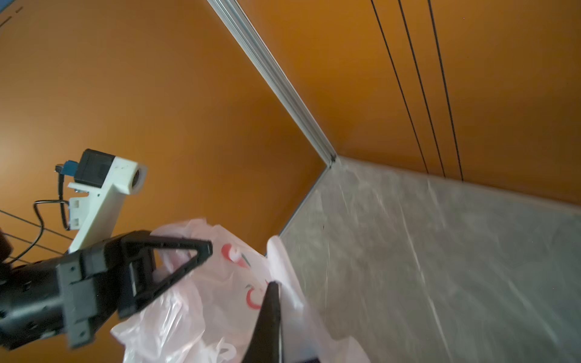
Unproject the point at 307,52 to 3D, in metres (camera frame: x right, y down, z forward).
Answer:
(0.058, -0.275, 0.484)

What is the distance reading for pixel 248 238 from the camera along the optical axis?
0.708 m

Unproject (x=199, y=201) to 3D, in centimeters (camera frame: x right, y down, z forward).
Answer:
(-24.5, 7.0, 59.6)

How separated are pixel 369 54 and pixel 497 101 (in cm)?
21.1

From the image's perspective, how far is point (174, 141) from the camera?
0.530 metres

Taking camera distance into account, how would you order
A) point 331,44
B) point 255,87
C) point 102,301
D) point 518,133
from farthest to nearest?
point 255,87 > point 331,44 > point 518,133 > point 102,301

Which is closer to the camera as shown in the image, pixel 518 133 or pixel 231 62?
pixel 518 133

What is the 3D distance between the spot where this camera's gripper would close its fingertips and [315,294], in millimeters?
489

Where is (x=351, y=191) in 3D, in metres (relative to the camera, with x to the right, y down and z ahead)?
(0.211, 0.046, 0.637)

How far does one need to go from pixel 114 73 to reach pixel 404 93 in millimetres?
610

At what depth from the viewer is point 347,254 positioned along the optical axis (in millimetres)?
527

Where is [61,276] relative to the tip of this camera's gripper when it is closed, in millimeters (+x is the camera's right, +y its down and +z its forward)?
(-162, 19, 55)

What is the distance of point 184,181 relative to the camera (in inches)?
22.17

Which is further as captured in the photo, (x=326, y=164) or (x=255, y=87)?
(x=326, y=164)

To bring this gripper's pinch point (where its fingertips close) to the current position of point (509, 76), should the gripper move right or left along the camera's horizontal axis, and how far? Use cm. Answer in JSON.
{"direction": "right", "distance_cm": 30.9}

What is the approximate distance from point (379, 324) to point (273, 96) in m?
0.610

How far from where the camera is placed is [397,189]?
54.5 cm

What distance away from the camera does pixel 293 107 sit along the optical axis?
67.6 centimetres

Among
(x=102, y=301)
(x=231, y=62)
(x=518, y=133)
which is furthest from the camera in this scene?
(x=231, y=62)

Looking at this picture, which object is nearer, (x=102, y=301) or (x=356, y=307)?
(x=102, y=301)

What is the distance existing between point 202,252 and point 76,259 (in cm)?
9.7

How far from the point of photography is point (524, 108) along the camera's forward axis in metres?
0.294

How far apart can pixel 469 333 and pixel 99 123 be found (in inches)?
31.15

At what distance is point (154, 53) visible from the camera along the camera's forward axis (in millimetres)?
470

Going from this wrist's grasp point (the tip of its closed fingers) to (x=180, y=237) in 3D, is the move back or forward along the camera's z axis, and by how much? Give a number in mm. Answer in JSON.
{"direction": "forward", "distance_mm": 127}

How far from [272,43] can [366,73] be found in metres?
0.270

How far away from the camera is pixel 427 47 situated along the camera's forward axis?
0.314m
